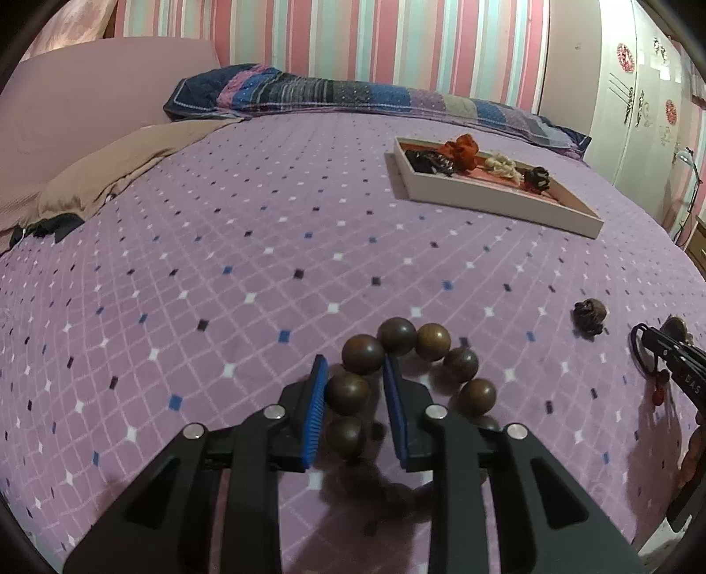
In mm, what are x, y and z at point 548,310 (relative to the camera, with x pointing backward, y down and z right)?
(-178, 17, 157)

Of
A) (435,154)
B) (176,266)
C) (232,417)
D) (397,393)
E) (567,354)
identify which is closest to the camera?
(397,393)

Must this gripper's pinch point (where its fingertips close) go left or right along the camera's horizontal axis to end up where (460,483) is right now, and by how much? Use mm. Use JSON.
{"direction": "right", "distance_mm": 24}

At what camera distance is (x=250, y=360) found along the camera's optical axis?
0.14 metres

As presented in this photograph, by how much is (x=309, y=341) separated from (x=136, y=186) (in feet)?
1.60

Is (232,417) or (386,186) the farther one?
(386,186)

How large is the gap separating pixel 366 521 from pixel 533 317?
175 millimetres

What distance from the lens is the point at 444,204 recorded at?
0.999ft

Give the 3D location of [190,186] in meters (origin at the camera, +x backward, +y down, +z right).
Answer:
(-0.327, -0.151, -0.239)

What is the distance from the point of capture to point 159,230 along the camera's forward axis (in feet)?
0.76

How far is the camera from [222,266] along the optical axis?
0.19 metres

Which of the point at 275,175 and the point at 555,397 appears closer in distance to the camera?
the point at 555,397

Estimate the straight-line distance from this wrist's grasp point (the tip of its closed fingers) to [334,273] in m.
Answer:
0.08

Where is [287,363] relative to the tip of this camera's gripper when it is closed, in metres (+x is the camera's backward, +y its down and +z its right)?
(-0.007, 0.004, -0.034)

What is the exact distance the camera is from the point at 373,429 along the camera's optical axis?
118 millimetres

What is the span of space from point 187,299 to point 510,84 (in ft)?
7.21

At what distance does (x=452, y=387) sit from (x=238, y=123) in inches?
39.14

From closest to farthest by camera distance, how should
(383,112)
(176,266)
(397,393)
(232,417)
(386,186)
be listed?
1. (397,393)
2. (232,417)
3. (176,266)
4. (386,186)
5. (383,112)

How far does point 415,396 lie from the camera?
83 mm

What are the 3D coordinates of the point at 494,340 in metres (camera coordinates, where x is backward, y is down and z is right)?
(-0.156, 0.033, 0.091)

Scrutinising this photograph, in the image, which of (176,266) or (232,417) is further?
(176,266)

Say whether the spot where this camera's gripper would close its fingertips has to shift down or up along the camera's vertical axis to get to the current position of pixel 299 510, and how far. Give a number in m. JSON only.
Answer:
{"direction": "down", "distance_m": 0.064}

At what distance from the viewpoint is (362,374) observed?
115 millimetres

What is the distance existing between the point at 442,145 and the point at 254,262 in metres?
0.45

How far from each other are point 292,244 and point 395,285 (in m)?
0.09

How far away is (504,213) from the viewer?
0.30 m

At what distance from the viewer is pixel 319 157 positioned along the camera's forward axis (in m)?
0.42
